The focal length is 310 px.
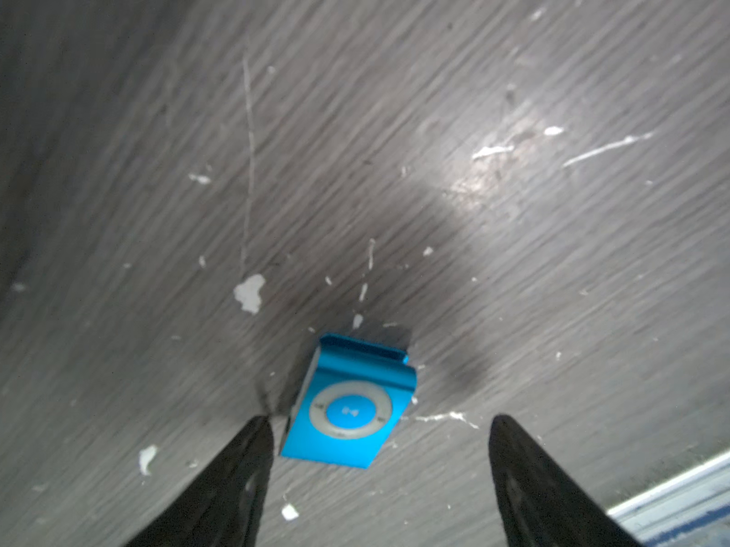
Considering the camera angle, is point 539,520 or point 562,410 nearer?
point 539,520

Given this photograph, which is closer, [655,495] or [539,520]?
[539,520]

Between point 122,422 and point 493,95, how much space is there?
0.125m

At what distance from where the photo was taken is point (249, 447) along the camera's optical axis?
8.3 cm

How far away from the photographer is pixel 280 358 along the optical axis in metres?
0.086

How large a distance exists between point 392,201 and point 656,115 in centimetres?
6.0

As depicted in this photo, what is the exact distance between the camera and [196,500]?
0.065 meters

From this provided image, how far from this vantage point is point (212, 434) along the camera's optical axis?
0.099 m

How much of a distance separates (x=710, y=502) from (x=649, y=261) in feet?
0.609

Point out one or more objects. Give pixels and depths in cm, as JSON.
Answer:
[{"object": "table", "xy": [545, 213], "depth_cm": 7.2}]

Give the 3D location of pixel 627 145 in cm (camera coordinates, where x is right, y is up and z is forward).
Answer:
(5.9, 2.7, 6.6)

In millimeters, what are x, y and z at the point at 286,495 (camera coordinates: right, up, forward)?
(-30, -80, 121)

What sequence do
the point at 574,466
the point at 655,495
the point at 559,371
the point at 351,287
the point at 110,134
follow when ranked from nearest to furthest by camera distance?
the point at 110,134, the point at 351,287, the point at 559,371, the point at 574,466, the point at 655,495

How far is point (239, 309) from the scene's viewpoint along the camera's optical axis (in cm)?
7.7

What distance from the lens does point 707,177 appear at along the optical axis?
0.071 m

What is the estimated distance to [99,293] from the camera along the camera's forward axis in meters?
0.071

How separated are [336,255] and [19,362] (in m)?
0.081

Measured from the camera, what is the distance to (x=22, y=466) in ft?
0.317
